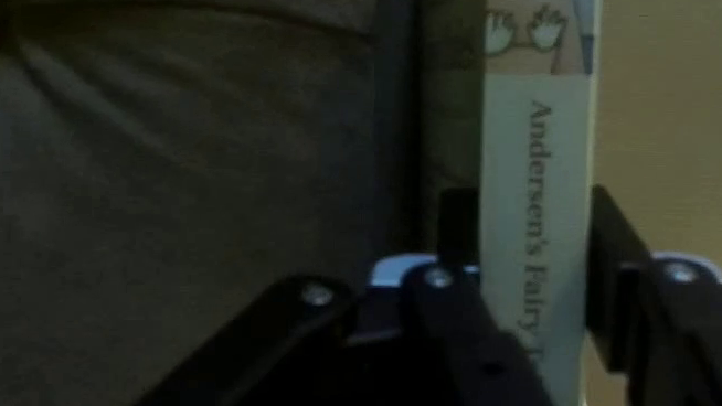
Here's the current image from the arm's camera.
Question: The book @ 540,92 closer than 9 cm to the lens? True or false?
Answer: false

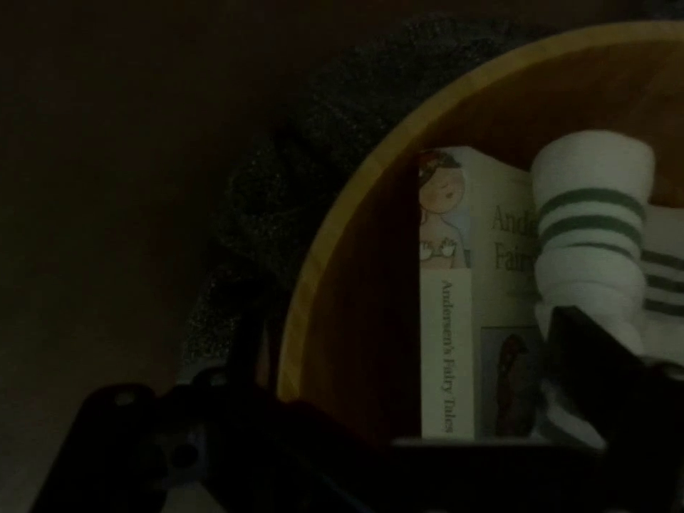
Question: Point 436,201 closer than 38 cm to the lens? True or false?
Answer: true

